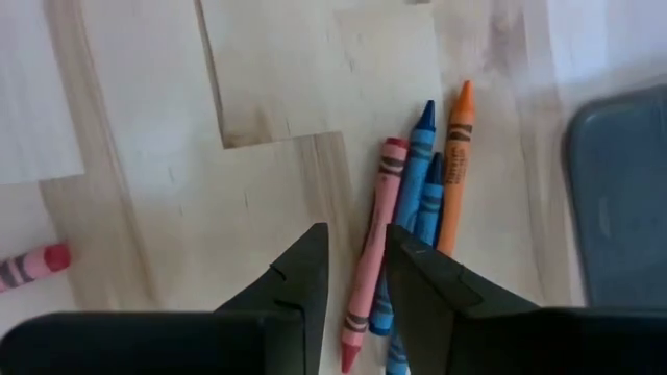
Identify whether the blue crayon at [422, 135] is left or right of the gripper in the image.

Right for the blue crayon at [422, 135].

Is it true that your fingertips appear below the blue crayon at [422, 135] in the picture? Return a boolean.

True.

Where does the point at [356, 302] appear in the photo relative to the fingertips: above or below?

In the photo, the point at [356, 302] is below the fingertips.

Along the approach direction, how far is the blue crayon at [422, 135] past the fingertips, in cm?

The blue crayon at [422, 135]: 3.4 centimeters.

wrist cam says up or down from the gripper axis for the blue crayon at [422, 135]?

The gripper should go up.

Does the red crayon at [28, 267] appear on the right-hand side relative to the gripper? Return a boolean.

false

